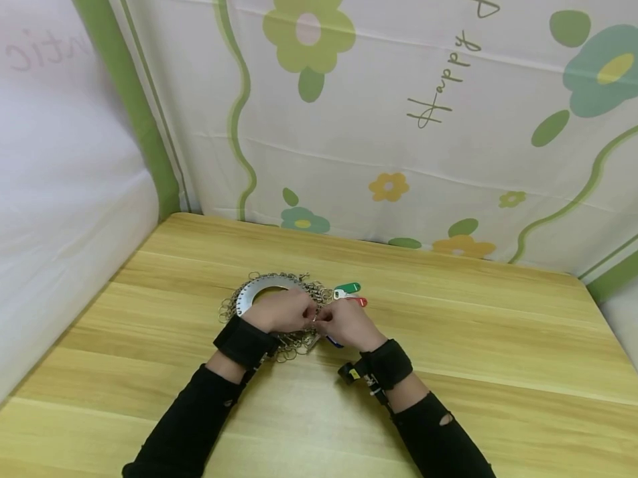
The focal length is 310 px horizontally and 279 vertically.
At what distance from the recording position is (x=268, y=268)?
26.07 inches

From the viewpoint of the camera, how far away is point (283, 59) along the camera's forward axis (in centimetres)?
45.6

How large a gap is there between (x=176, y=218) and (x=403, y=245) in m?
0.55

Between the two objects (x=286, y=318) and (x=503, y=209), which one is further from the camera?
(x=503, y=209)

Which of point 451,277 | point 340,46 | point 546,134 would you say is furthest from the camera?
point 451,277

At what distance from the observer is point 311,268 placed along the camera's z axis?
669mm

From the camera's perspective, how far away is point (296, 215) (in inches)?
27.77

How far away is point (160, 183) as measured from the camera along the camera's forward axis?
0.66 metres

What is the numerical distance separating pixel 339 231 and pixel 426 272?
22.5 cm

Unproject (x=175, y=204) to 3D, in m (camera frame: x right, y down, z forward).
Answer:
(-0.343, -0.093, 0.760)

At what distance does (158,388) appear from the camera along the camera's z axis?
18.57 inches

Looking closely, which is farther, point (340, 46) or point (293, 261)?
point (293, 261)

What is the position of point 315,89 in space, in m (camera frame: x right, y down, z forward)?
(-0.004, -0.255, 0.479)

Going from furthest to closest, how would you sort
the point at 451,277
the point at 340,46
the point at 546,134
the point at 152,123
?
the point at 451,277, the point at 152,123, the point at 546,134, the point at 340,46

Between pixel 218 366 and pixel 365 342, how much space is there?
0.638 ft

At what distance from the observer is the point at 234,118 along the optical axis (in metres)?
0.56

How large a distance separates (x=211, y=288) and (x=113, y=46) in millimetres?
450

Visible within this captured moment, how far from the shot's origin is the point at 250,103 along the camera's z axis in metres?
0.53

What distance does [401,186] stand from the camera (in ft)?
1.99

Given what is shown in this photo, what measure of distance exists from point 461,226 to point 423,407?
41.7 centimetres

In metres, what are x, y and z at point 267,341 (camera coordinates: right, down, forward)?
(-0.070, 0.155, 0.427)

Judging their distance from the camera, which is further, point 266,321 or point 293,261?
point 293,261

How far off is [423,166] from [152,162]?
507 millimetres
